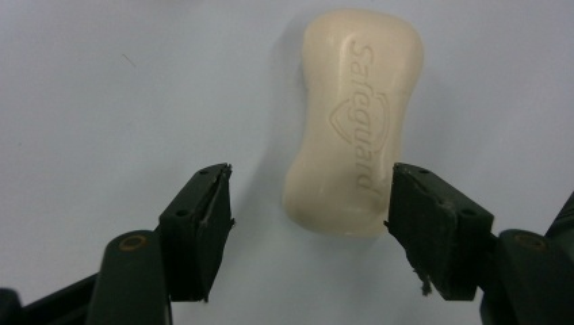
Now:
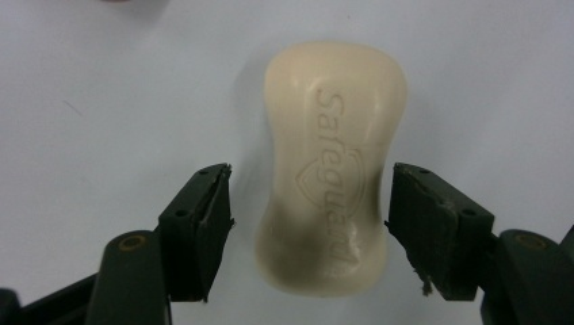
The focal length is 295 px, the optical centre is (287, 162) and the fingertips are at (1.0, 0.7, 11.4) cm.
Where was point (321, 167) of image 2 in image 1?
[352, 107]
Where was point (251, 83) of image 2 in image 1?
[286, 49]
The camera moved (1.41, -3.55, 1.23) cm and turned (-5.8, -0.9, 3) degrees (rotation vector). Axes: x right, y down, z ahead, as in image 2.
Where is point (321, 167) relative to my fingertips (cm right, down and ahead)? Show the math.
In image 1: (352, 107)
Lens distortion: small
Without the rotation = (352, 107) rotated by (5.8, 0.9, -3) degrees = (355, 72)
Shift in y = 72 - 167 = -95 px
Pixels from centre = 72 - 162 = -90 px
Depth = (focal length · move down - pixels from centre · move ahead) / shift = (295 · (-3.55) - (-90) · 1.23) / (-95) = (-1047.25 - (-110.7)) / (-95) = -936.55 / (-95) = 9.9 cm
Right of the camera = (x - centre x) · depth / focal length = (321 - 287) · 9.9 / 295 = 1.1 cm
Down from the camera = (y - centre y) · depth / focal length = (167 - 162) · 9.9 / 295 = 0.2 cm
Offset = (right, down, depth) - fingertips = (1.1, 0.2, 9.9) - (1.0, 0.7, 11.4) = (0.1, -0.5, -1.5) cm
Between the fingers? maybe
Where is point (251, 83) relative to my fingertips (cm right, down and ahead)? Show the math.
In image 1: (286, 49)
Lens distortion: small
Without the rotation = (286, 49) rotated by (5.8, 0.9, -3) degrees = (284, 13)
Shift in y = 13 - 83 = -70 px
Pixels from centre = 13 - 162 = -149 px
Depth = (focal length · move down - pixels from centre · move ahead) / shift = (295 · (-3.55) - (-149) · 1.23) / (-70) = (-1047.25 - (-183.27)) / (-70) = -863.98 / (-70) = 12.3 cm
Right of the camera = (x - centre x) · depth / focal length = (251 - 287) · 12.3 / 295 = -1.5 cm
Down from the camera = (y - centre y) · depth / focal length = (83 - 162) · 12.3 / 295 = -3.3 cm
Offset = (right, down, depth) - fingertips = (-1.5, -3.3, 12.3) - (1.0, 0.7, 11.4) = (-2.5, -4.0, 0.9) cm
Between the fingers? no
